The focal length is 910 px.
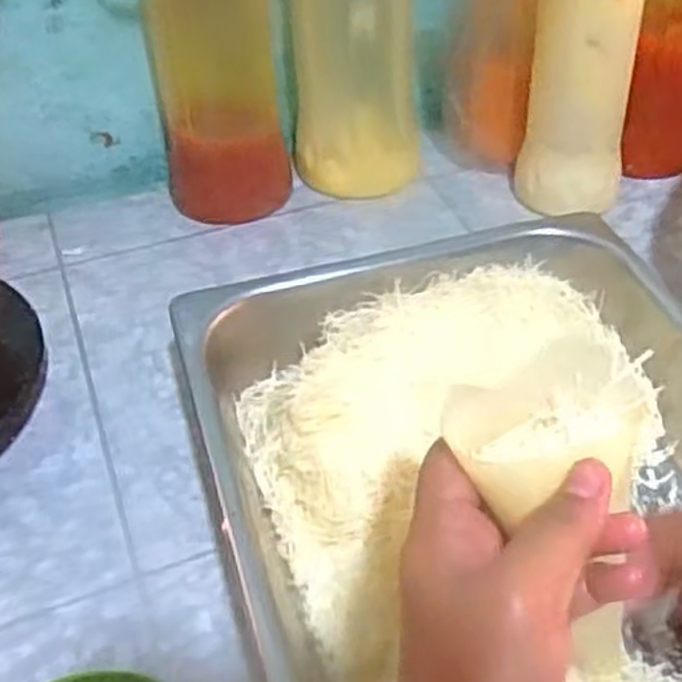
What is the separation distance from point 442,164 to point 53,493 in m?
0.386

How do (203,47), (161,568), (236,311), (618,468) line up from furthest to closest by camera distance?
(203,47)
(236,311)
(161,568)
(618,468)

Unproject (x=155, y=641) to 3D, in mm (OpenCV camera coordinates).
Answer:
(-84, 137, 427)

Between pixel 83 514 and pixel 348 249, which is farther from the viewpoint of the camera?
pixel 348 249

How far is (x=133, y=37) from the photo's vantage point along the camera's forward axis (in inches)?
25.08

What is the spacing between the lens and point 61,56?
62.8cm

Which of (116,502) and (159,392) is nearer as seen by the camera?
(116,502)

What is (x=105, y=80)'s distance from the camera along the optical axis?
0.647 m

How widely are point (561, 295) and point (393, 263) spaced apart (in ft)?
0.329

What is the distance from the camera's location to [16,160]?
668 millimetres

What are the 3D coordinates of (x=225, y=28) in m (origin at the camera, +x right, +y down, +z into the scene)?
(-0.074, -0.203, 0.597)

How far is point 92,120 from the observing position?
660 millimetres

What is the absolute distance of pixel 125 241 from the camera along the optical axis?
0.648m

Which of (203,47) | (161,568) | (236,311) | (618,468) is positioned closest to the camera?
(618,468)

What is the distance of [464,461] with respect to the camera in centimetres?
30.7

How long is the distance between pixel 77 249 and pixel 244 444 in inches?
9.75

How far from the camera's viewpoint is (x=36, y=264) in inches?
24.73

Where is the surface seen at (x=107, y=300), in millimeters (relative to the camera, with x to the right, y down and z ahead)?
(-148, -26, 596)

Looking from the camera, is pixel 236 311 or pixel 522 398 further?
pixel 236 311

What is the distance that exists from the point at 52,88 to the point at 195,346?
0.891 ft

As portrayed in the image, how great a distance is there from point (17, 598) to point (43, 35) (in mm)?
369

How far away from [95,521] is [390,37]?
1.167 ft

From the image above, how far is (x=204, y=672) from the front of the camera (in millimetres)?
418
